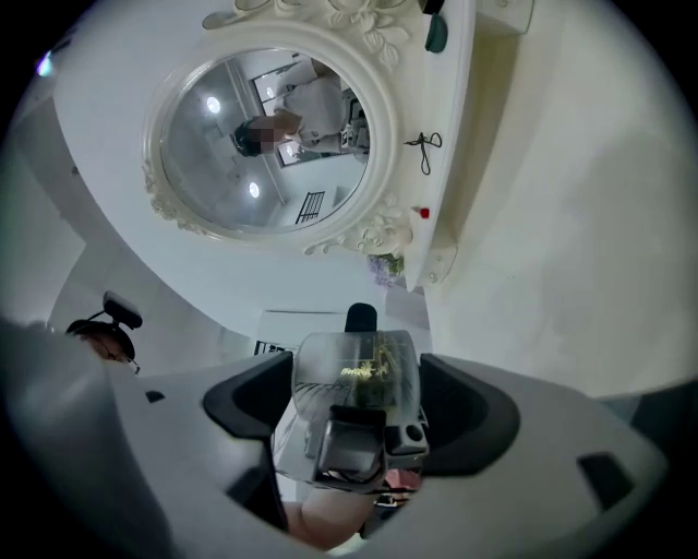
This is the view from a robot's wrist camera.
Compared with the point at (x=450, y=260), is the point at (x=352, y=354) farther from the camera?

No.

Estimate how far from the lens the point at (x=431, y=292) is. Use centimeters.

51.6

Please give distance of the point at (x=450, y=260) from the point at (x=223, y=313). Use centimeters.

223.7

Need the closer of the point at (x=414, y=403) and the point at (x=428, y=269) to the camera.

point at (x=414, y=403)

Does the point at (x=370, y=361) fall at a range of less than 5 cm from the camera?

No.

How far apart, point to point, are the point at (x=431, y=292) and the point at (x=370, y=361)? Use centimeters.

49.1

